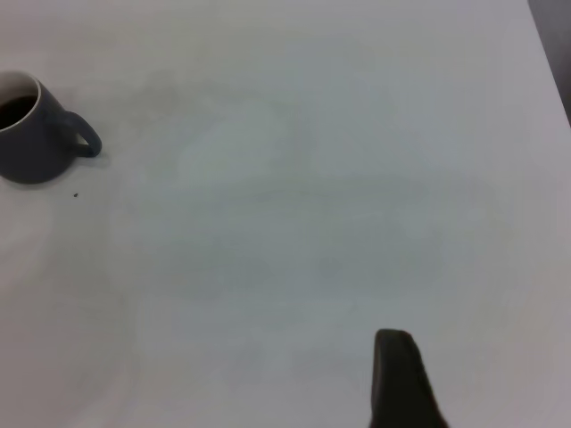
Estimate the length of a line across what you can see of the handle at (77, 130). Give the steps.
Physical size ≈ 4.9 cm
Edges: (66, 111), (94, 156)
Size in pixels = √((94 - 66)² + (156 - 111)²) = 53 px
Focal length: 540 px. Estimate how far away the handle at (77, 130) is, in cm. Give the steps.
Distance from the camera = focal length × physical size / size in pixels = 540 × 4.9 / 53 = 49.9 cm
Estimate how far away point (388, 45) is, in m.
0.572
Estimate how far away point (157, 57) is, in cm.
57.2
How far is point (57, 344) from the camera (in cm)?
42.6
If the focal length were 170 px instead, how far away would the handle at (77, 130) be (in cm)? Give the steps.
Distance from the camera = focal length × physical size / size in pixels = 170 × 4.9 / 53 = 15.7 cm
